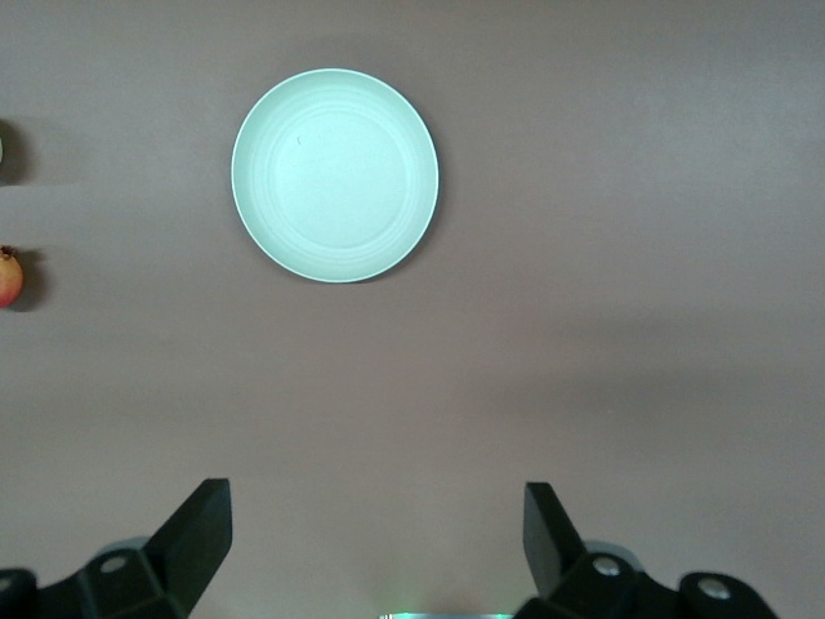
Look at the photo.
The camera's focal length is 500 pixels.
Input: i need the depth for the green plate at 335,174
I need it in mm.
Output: 561 mm
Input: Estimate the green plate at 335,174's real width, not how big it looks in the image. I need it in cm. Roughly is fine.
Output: 23 cm
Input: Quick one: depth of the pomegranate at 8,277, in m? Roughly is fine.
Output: 0.56 m
